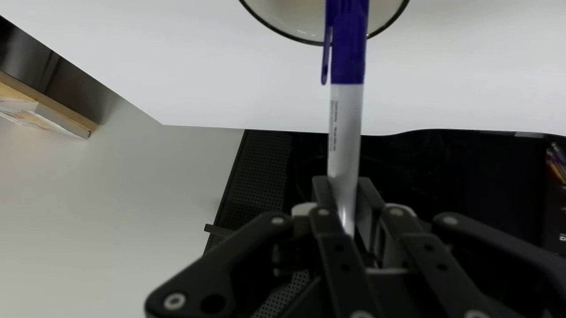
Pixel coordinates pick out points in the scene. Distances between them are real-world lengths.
- spatial distance the spot at (388,105) to the spot at (76,140): 1238 mm.
- the spot at (319,109) depth from viewpoint: 467 mm.
- lens-to-spot at (126,269) distance: 976 mm.
